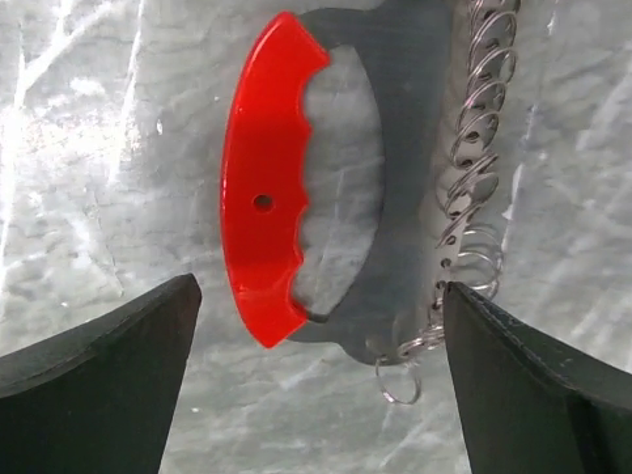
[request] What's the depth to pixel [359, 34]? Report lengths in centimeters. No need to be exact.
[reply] 16 centimetres
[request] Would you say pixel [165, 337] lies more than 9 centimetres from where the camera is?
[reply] Yep
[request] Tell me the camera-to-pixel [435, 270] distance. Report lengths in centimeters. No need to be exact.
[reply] 20 centimetres
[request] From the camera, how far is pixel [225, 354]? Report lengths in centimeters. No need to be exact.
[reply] 21 centimetres
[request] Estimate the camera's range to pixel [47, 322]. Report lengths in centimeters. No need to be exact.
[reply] 19 centimetres
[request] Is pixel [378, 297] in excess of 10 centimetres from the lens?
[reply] Yep
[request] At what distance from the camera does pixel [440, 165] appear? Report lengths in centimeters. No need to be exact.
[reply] 18 centimetres
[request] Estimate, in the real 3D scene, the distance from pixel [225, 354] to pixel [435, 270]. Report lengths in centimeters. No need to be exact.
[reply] 9 centimetres
